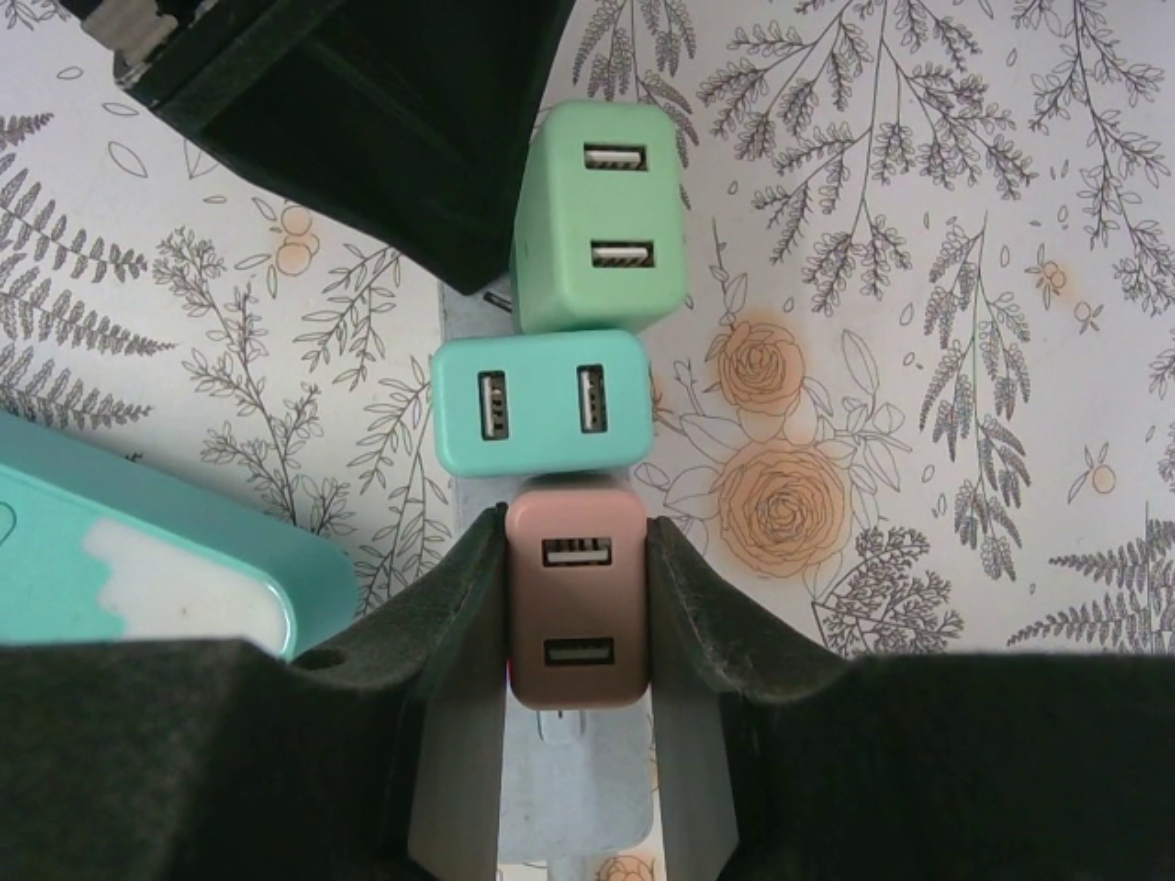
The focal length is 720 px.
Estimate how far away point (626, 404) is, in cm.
13.3
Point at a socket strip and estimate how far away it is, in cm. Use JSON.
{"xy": [537, 830], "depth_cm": 19.8}
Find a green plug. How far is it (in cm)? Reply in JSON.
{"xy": [597, 211], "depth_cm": 13.0}
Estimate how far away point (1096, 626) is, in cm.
22.2
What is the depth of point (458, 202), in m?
0.14
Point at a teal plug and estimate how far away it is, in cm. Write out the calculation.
Pixel: (542, 404)
Edge pixels: (434, 411), (650, 397)
Apparent size = sqrt((650 - 434)**2 + (411 - 397)**2) = 216 px
Actual size ~ 3.9 cm
Distance = focal length * actual size / apparent size = 720 * 3.9 / 216 = 13.0 cm
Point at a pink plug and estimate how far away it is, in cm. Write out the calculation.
Pixel: (577, 634)
Edge pixels: (574, 488), (583, 708)
Apparent size = sqrt((583 - 574)**2 + (708 - 488)**2) = 220 px
Actual size ~ 3.9 cm
Distance = focal length * actual size / apparent size = 720 * 3.9 / 220 = 12.8 cm
